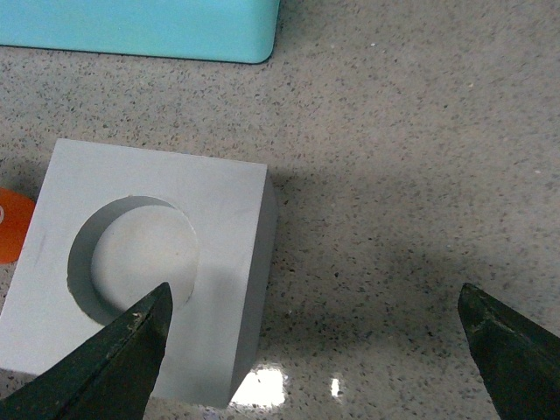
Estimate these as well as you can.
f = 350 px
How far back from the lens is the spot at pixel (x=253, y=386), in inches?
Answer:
Approximately 7.4 in.
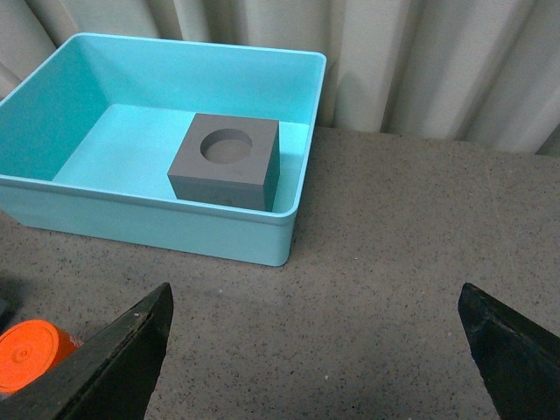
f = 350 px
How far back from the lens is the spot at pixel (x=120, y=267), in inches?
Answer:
Approximately 13.7 in.
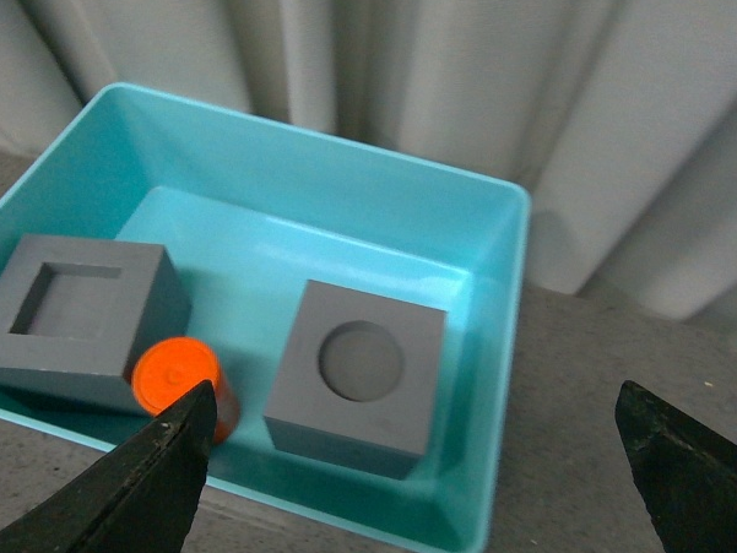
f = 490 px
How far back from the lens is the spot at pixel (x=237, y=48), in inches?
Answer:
Approximately 12.9 in.
